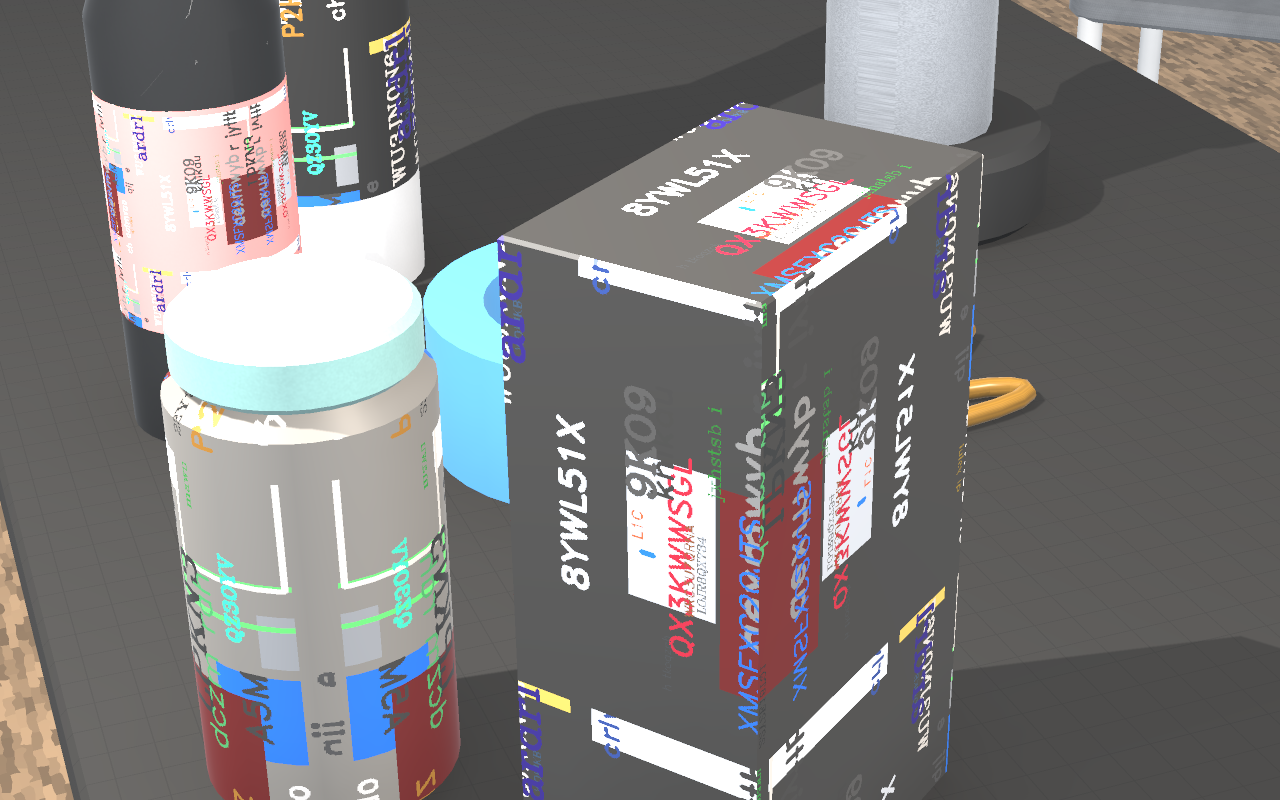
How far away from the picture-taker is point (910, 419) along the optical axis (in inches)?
19.55

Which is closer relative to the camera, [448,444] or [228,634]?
[228,634]

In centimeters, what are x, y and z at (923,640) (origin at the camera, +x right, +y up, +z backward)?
(6.7, -5.7, -53.5)

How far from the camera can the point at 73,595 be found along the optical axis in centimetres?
65.3

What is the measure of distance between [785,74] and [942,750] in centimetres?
54.0

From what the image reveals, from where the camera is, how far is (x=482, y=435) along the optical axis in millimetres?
691

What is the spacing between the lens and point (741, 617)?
46.0 centimetres

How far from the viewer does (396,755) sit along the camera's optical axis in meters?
0.54

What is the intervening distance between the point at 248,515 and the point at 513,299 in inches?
3.56

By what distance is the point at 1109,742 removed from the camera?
582 mm

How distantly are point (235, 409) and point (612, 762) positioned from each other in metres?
0.11

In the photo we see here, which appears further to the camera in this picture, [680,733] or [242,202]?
[242,202]

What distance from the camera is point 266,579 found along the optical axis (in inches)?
20.23

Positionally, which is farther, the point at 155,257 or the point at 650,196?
the point at 155,257

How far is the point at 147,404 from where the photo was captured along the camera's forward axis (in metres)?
0.73

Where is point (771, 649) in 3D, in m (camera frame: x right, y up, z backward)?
(0.027, -0.052, -0.466)

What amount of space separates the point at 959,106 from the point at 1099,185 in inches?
3.63
